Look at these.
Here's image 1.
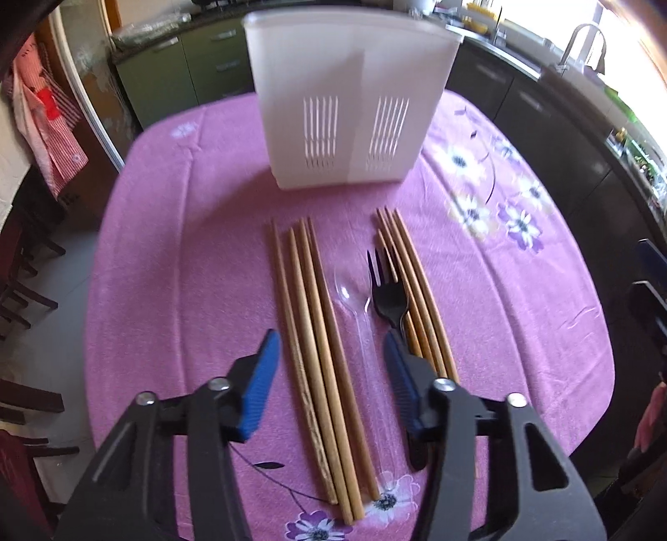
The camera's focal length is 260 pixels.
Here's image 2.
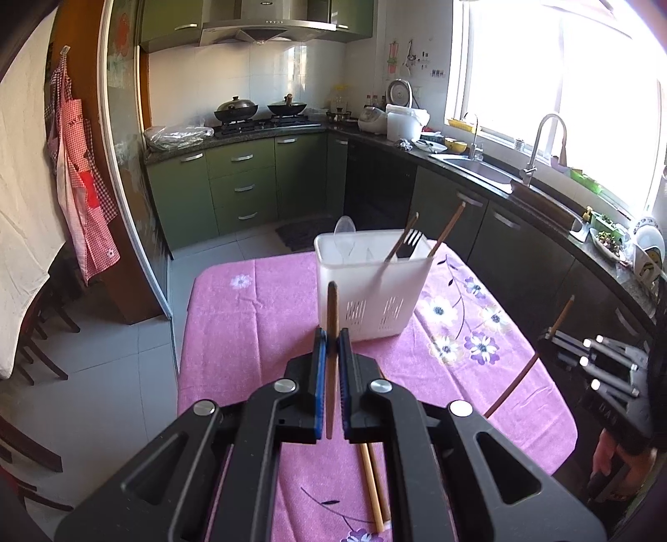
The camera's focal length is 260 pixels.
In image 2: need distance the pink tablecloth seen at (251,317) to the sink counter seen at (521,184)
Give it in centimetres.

100.3 cm.

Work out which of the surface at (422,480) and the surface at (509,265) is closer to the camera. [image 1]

The surface at (422,480).

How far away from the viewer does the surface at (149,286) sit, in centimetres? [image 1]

18.7 cm.

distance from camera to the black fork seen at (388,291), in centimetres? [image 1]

18.9 cm.

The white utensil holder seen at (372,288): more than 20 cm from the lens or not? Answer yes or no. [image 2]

Yes.

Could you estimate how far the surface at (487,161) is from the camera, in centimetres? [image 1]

27.6 cm.

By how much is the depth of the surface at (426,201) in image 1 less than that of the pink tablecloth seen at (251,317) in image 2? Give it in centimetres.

18.1 cm.

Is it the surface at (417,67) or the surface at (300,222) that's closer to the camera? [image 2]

The surface at (417,67).

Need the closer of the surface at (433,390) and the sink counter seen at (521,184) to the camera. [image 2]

The surface at (433,390).

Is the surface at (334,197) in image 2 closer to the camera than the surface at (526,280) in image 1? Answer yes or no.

No.

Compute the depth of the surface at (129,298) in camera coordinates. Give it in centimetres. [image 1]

18.1 cm.

